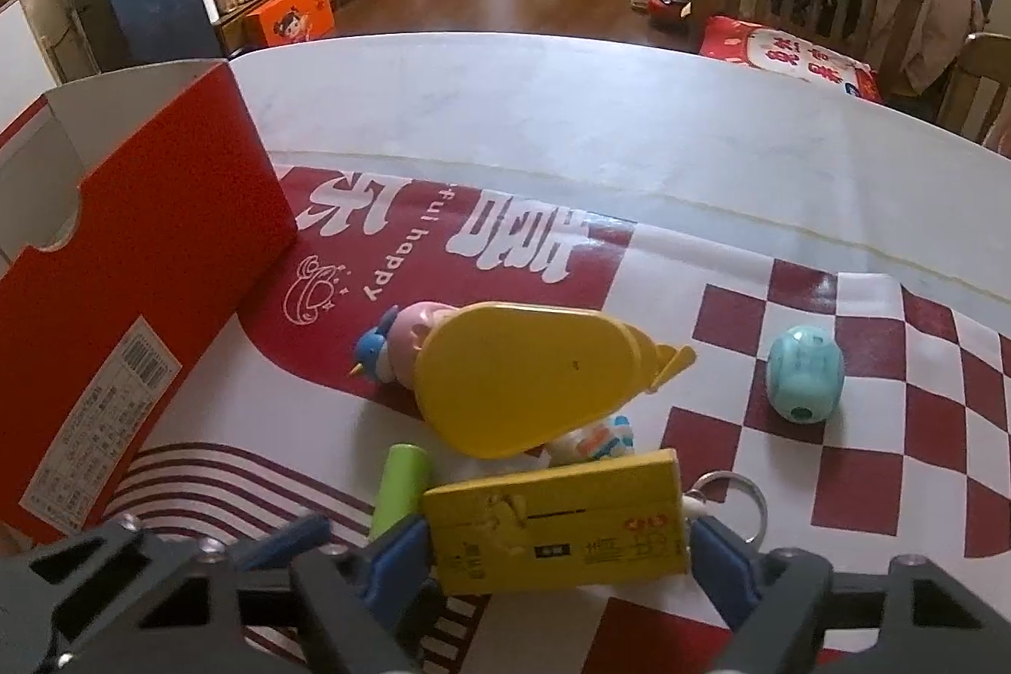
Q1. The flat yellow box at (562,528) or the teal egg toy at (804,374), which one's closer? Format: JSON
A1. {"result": "flat yellow box"}

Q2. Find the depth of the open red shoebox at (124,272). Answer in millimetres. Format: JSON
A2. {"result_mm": 169}

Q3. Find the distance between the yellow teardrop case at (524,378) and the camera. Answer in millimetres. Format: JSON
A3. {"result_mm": 173}

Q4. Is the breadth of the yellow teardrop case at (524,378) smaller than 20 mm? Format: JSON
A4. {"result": false}

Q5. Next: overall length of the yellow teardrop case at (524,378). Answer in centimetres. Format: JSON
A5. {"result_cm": 7.2}

